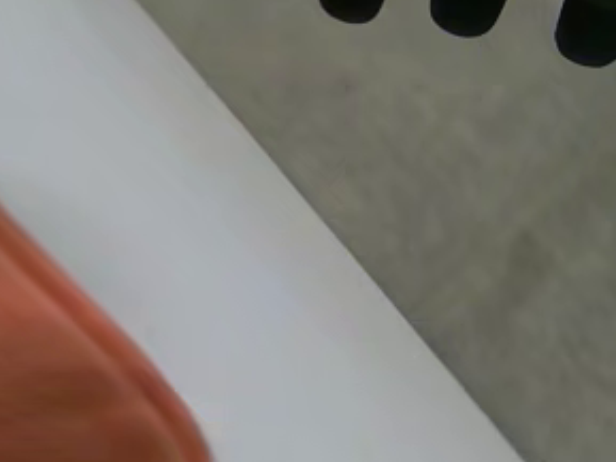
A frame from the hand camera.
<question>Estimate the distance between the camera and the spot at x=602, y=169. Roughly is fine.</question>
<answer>0.66 m</answer>
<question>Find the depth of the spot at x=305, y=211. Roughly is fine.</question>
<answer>0.71 m</answer>
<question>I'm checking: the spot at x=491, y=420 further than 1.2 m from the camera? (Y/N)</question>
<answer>N</answer>
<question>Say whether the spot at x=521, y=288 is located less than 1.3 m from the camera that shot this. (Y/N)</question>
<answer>Y</answer>
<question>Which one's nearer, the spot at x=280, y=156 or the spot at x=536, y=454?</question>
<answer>the spot at x=536, y=454</answer>
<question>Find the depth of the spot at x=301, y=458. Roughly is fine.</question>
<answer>0.39 m</answer>
